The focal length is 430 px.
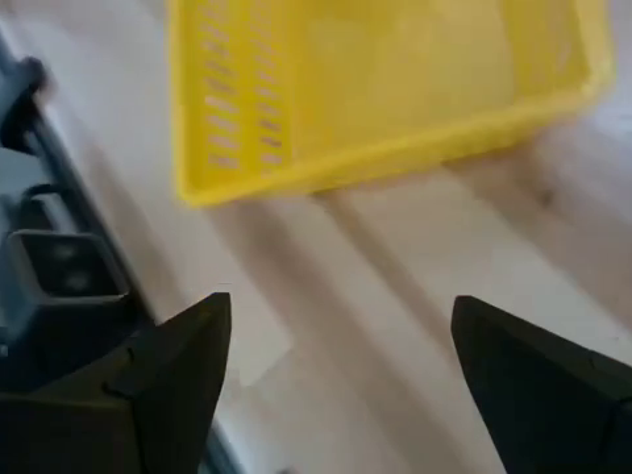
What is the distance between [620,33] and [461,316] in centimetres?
10.6

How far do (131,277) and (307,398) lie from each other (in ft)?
0.378

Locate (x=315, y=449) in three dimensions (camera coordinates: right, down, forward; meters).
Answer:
(0.000, 0.082, 0.163)

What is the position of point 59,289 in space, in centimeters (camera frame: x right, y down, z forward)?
(-11.0, 2.2, 18.0)

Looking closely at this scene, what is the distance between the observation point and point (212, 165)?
5.62 inches

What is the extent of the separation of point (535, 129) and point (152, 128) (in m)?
0.183

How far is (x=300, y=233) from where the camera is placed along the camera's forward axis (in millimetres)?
177

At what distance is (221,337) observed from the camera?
9.6 centimetres

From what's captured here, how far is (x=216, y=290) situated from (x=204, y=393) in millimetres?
112

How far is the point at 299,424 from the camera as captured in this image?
6.58 inches

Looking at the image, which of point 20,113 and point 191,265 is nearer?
point 191,265

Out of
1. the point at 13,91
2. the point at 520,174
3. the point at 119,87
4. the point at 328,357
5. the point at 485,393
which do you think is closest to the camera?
the point at 485,393

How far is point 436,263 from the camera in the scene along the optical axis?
5.96 inches

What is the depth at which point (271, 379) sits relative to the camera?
0.175 metres

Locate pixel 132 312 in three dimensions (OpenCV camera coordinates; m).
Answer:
(-0.091, 0.038, 0.208)

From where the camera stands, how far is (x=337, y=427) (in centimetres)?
16.0

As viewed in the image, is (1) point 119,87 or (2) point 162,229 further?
(1) point 119,87

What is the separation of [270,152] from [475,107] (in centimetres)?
7.7

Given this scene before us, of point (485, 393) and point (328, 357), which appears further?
point (328, 357)

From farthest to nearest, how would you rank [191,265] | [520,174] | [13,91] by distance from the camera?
1. [13,91]
2. [191,265]
3. [520,174]

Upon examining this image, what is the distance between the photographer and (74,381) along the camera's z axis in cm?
6.1

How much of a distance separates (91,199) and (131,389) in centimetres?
21.6

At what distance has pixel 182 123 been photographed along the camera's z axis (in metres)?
0.136
